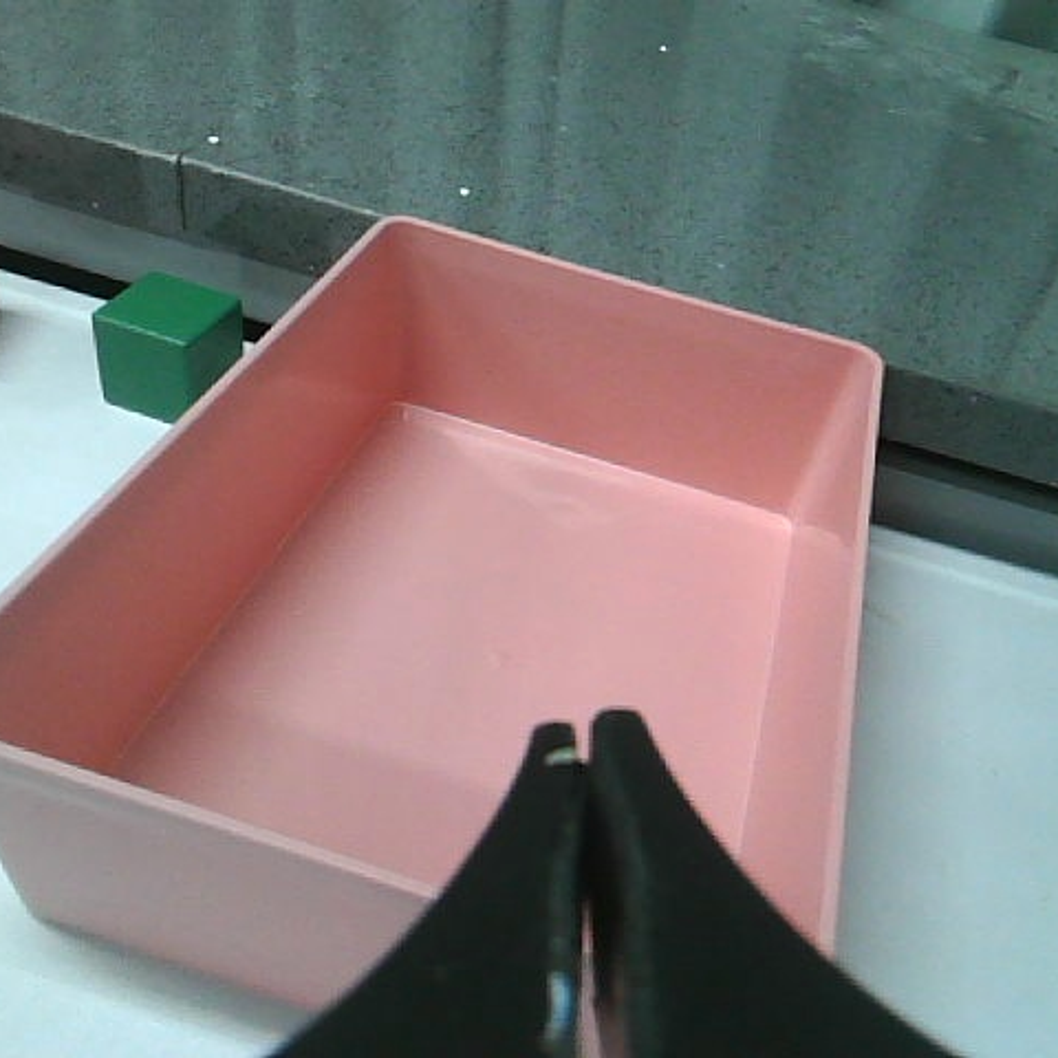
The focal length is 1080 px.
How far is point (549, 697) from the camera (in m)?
0.432
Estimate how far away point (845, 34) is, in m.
0.892
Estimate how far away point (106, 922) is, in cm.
32.2
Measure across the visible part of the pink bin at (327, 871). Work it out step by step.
Real size ≈ 24.9 cm
Edges: (13, 586), (856, 656)
Apparent size = √((856 − 13)² + (656 − 586)²) = 846 px
